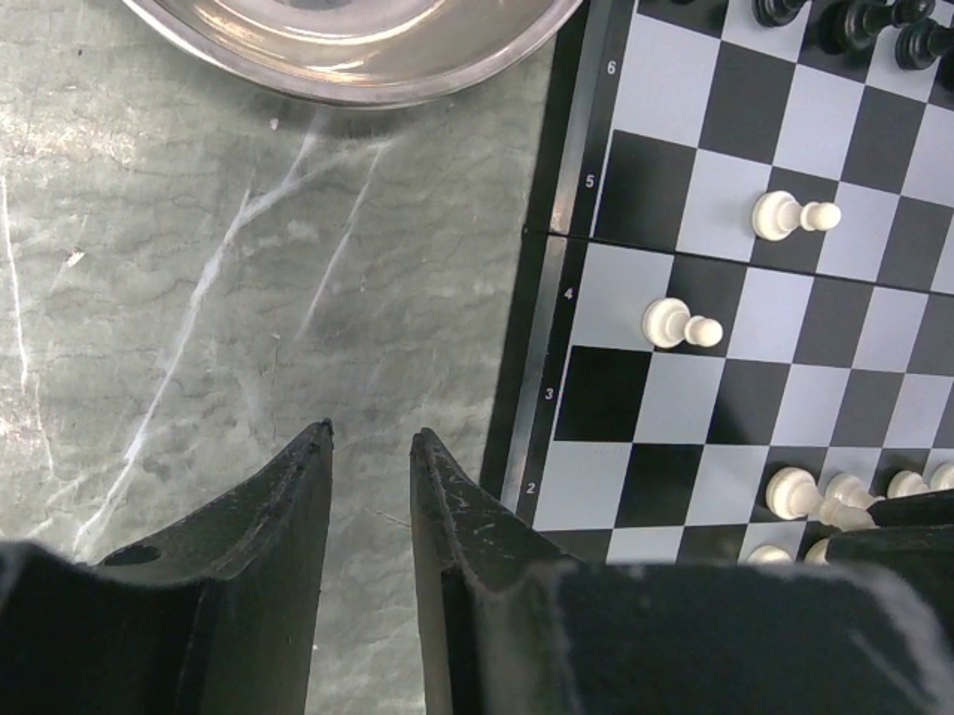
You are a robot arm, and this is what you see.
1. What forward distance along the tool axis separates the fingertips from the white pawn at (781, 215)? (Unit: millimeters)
86 mm.
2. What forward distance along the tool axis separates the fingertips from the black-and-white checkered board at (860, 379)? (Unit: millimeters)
71 mm.
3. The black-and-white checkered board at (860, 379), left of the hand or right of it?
Right.
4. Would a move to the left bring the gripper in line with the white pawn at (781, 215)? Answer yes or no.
No.
